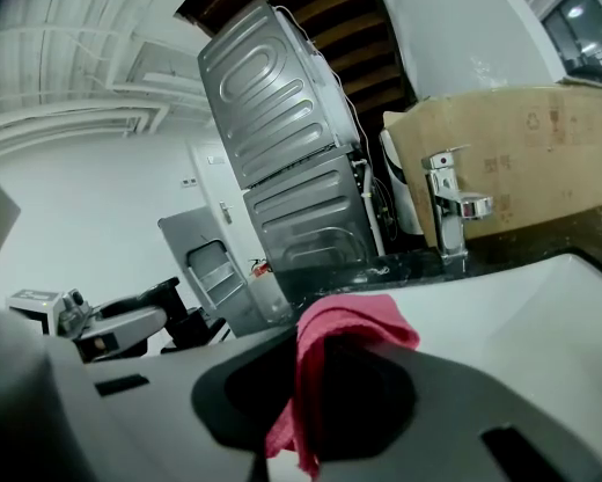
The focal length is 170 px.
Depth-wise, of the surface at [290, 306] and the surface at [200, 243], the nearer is the surface at [290, 306].
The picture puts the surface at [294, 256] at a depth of 0.775 m.
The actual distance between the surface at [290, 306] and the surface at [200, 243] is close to 1.861 m.
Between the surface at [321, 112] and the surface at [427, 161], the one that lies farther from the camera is the surface at [321, 112].
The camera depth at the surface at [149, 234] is 1.523 m.
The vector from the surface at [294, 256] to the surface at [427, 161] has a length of 0.628 m.
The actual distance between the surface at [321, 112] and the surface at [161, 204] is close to 2.002 m.
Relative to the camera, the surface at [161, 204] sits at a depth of 1.676 m.
